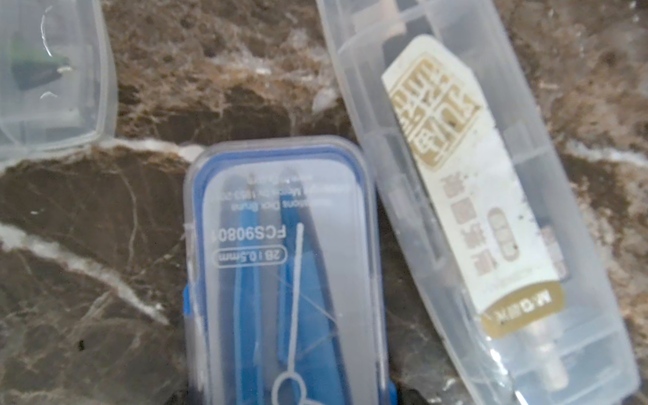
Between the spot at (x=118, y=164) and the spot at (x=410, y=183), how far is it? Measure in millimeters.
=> 85 mm
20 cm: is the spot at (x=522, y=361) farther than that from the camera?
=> Nope
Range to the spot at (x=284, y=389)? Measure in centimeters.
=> 7.5 cm
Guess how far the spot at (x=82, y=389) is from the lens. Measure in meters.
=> 0.088 m
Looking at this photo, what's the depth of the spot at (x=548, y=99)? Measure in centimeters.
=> 11.1 cm
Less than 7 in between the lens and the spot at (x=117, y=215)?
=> Yep
